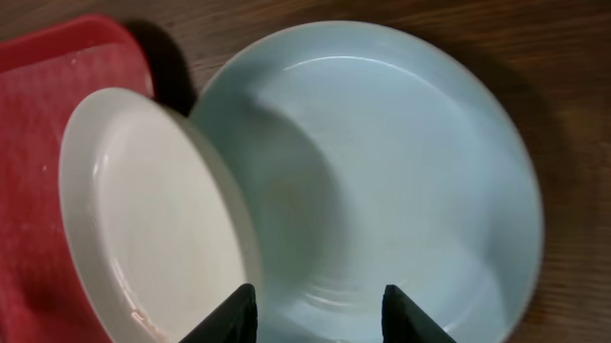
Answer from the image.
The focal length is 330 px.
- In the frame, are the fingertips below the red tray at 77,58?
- Yes.
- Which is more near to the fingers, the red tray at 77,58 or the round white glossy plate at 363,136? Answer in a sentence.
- The round white glossy plate sits closer.
